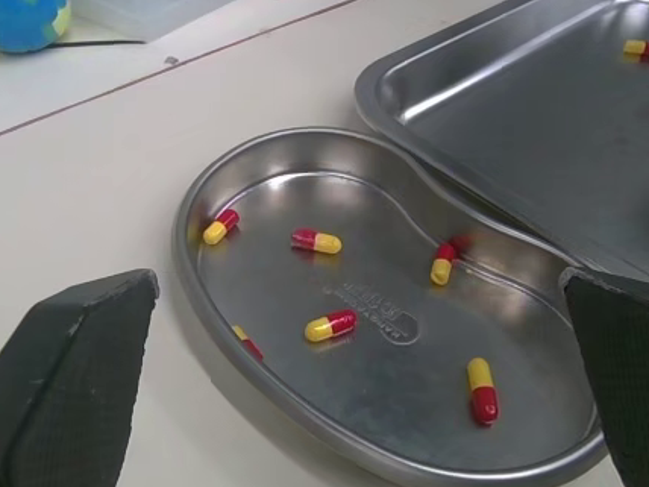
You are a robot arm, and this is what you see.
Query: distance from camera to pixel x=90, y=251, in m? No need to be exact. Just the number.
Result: 0.23
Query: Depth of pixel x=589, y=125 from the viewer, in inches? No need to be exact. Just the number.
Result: 12
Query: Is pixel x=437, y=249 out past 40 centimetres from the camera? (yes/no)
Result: No.
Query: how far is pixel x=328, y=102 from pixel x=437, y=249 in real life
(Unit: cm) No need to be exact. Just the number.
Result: 11
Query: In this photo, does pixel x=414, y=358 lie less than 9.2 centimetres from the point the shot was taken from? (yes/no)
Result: No.
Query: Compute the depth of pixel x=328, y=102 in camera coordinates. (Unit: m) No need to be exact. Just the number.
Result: 0.31
